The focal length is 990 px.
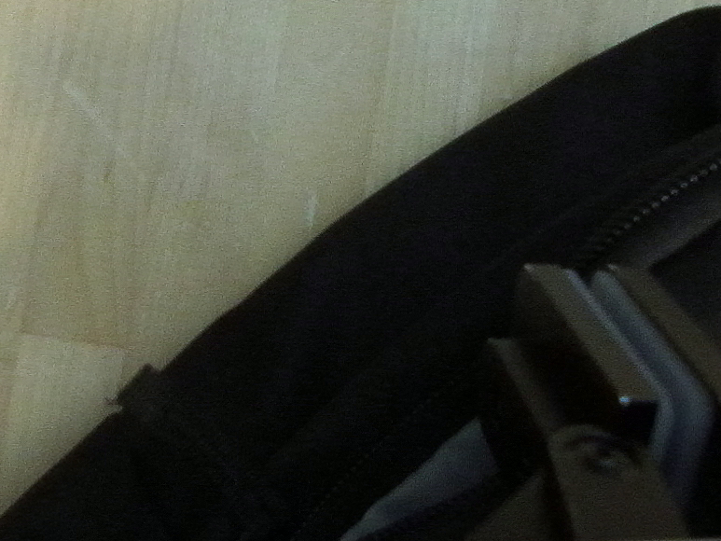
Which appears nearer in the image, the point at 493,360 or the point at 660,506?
the point at 660,506

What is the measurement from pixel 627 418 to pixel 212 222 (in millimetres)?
162

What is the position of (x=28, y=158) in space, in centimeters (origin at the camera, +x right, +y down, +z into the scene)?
(-8.9, -3.0, 24.9)

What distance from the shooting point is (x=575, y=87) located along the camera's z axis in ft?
0.899

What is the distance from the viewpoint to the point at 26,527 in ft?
0.781

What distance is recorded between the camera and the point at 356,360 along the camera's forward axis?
248mm

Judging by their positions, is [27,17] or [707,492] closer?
[707,492]

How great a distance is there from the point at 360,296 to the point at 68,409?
3.33 inches

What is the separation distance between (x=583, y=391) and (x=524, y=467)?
0.013m

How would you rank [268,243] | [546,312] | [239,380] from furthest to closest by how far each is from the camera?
[268,243] > [239,380] > [546,312]

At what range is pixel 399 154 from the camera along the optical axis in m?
0.281

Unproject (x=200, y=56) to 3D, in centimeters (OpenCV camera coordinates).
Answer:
(-4.4, -5.9, 26.2)

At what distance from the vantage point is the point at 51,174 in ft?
0.823

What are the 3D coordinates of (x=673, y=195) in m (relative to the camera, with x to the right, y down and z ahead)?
(0.064, -0.016, 0.218)

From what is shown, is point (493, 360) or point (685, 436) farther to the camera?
point (493, 360)

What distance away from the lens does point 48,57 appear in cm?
24.9

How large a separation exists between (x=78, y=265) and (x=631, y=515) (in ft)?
0.590

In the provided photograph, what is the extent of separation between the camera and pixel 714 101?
271 mm

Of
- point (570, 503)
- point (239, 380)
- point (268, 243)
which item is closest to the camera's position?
point (570, 503)

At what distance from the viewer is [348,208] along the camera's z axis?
27.7 centimetres

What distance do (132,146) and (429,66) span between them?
8.7 cm

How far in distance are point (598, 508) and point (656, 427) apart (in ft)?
0.063

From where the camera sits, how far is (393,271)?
256 mm
